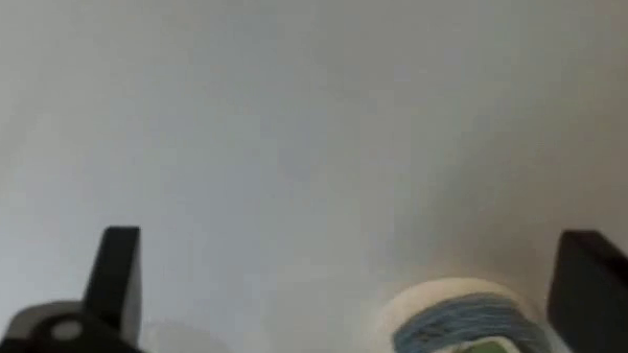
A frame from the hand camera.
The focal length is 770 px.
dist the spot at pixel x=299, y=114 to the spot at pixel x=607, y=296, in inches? 4.3 inches.
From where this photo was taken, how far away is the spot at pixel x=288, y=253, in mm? 274 millimetres.
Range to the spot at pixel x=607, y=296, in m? 0.149 metres.
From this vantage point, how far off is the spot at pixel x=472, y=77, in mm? 225 millimetres.
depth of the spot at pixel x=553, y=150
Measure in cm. 24.1 centimetres.
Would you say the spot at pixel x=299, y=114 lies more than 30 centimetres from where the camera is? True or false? False.
